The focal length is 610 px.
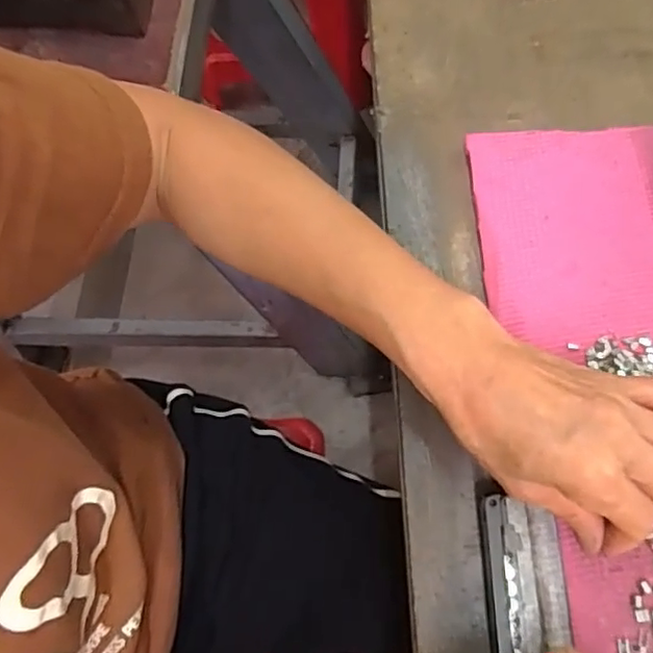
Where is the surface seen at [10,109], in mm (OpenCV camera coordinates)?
(-124, -89, 262)

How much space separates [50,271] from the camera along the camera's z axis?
0.30 m

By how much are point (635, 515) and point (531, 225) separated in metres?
0.18

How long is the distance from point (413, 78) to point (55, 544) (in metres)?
0.35

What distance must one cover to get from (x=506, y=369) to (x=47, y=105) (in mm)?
234

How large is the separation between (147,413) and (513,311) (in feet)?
0.96

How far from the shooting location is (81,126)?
0.940ft

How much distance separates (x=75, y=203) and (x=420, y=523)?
238 millimetres

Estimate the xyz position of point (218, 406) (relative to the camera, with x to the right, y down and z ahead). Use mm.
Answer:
(-89, 67, 567)

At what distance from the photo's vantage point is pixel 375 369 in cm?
104.9

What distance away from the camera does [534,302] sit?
14.14 inches

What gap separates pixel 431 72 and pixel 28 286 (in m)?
0.30

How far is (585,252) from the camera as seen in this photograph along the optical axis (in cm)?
36.3

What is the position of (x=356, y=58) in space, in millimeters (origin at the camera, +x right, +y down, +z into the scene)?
(64, -502, 1103)

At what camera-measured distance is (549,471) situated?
0.868 feet

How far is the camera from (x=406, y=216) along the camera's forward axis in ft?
1.30

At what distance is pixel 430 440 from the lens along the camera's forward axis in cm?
35.7

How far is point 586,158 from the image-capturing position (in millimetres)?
379
